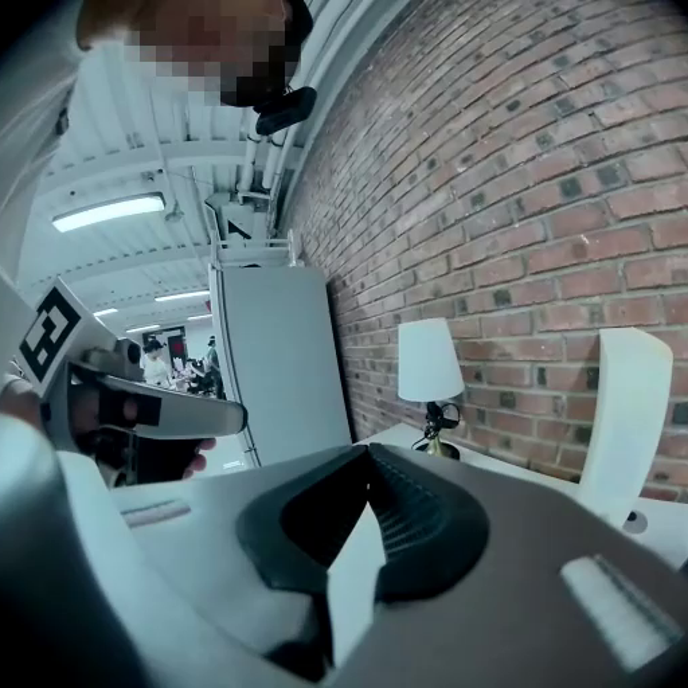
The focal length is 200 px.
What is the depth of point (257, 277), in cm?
85.1
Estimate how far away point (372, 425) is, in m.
1.001
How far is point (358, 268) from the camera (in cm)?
88.5
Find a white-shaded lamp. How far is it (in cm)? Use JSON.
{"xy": [429, 371], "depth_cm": 42.1}
